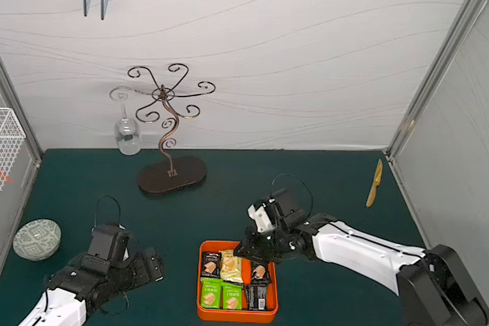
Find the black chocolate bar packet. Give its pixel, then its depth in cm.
(257, 289), 90.0 cm
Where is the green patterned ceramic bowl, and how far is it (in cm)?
(34, 240), 100.1 cm
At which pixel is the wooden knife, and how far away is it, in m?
(370, 202), 1.103 m
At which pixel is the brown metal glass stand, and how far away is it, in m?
(175, 173), 1.161 m
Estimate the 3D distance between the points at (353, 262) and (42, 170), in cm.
98.2
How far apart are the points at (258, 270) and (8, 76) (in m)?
0.858
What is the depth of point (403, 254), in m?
0.530
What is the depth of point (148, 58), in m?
1.021
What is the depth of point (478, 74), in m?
0.907
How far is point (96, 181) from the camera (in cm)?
115.4
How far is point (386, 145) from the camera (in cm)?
126.1
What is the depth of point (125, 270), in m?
0.719
